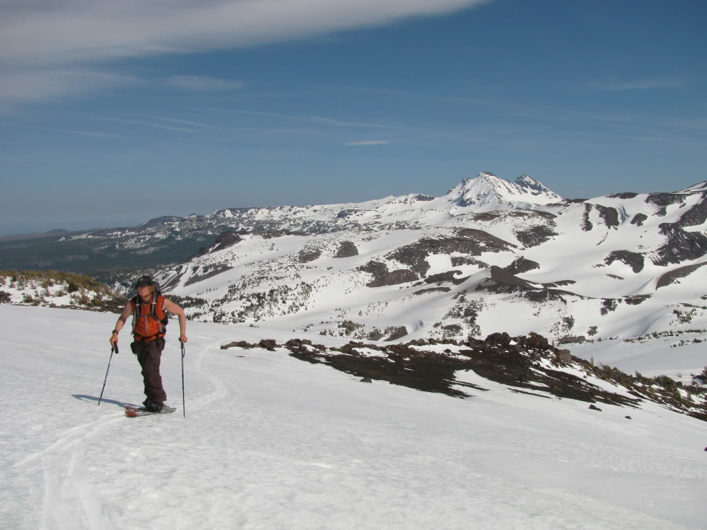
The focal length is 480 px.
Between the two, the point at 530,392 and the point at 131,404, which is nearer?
the point at 131,404

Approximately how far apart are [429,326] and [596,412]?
58104mm

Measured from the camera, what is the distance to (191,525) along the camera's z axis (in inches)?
194

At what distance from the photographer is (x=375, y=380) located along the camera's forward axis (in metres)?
21.5

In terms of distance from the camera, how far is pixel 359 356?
1081 inches

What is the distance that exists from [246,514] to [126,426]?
3.63 metres

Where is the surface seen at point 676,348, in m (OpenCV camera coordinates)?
(29.92, 7.78, 44.66)

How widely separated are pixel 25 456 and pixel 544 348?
35.2 meters

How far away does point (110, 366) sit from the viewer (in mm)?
14492

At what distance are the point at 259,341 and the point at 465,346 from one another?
50.5 ft

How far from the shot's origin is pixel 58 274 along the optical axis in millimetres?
35906

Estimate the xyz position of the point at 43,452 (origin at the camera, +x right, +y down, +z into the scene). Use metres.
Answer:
(-3.99, 2.41, 6.20)

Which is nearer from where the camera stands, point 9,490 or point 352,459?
point 9,490

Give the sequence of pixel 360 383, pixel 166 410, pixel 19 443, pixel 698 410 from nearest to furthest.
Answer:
pixel 19 443, pixel 166 410, pixel 360 383, pixel 698 410

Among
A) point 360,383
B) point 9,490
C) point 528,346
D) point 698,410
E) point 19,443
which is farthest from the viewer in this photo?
point 528,346

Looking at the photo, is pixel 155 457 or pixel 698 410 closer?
pixel 155 457

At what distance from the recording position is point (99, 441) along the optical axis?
689cm

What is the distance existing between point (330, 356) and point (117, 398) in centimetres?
1650

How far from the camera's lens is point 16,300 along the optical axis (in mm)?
30750

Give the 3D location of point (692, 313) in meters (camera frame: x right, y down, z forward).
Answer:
(55.59, 7.99, 79.06)

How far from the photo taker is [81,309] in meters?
30.0

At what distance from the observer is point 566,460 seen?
10516mm

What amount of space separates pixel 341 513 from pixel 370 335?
73475mm
